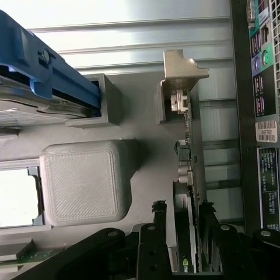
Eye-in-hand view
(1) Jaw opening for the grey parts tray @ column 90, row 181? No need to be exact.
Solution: Somewhere near 3 cm.
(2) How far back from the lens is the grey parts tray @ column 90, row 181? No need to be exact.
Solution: Approximately 8 cm.
